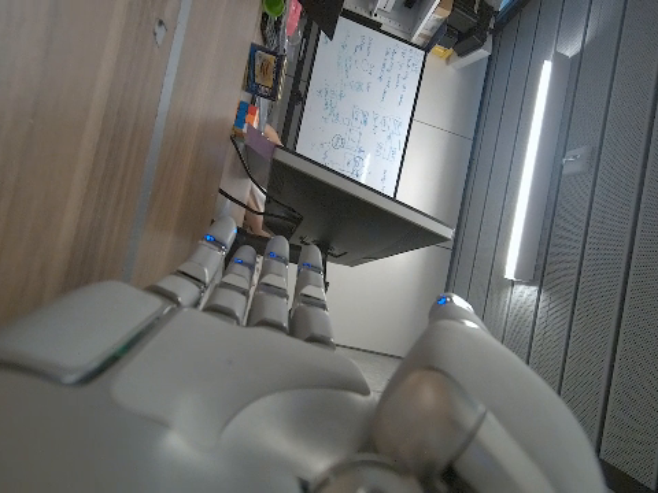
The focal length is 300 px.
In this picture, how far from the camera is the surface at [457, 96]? ~2.5 m
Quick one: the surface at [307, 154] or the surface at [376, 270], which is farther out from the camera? the surface at [376, 270]
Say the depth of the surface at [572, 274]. ~1.5 m
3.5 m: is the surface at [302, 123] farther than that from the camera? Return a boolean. false
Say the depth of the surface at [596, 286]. ~1.4 m
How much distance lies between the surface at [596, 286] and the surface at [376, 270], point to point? ~1.3 m
